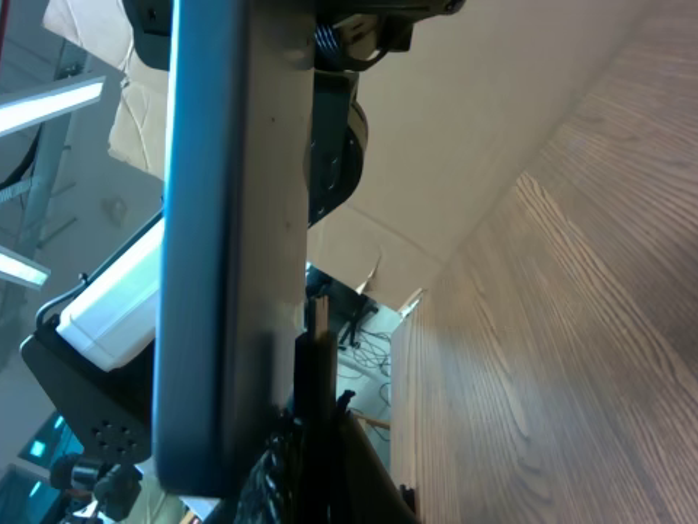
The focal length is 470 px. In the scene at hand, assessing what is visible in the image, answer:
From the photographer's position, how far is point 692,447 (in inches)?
13.35

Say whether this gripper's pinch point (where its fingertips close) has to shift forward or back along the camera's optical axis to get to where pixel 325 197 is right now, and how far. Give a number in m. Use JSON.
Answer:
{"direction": "forward", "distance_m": 0.152}

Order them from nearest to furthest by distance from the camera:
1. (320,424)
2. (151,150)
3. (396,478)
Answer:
(320,424) < (396,478) < (151,150)

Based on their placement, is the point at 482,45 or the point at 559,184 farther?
the point at 482,45

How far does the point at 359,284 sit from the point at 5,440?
5376mm

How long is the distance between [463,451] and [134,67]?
2.637 feet

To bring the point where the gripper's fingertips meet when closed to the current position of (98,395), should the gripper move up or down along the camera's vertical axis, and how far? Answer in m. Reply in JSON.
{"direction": "down", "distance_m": 0.058}

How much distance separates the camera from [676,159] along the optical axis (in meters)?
0.498

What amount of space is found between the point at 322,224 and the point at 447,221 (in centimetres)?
23.2

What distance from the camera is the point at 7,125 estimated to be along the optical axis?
283.1 centimetres

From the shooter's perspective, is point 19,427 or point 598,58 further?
point 19,427

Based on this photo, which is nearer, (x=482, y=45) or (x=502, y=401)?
(x=502, y=401)

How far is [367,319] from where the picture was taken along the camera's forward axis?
11.736ft

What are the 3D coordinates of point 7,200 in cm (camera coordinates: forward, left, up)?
(372.1, 281.4, 51.0)

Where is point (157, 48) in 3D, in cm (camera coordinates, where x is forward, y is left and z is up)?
(23.5, 9.8, 10.9)

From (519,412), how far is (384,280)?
455mm

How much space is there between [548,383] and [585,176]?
0.295 m

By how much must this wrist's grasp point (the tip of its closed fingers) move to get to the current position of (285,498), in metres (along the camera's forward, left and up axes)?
(-0.035, 0.003, 0.004)

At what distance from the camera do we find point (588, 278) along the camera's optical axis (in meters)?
0.529

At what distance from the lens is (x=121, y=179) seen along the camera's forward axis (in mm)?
4214

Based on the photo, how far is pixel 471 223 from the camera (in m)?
0.878

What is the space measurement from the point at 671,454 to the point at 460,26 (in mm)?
632

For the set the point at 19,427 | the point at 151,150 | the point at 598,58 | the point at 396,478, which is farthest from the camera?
the point at 19,427

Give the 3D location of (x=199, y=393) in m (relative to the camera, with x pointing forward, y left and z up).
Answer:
(0.047, 0.015, -0.013)

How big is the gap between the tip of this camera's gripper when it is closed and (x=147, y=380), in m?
0.289

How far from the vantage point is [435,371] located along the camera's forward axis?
2.439 ft

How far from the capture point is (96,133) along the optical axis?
4.001 m
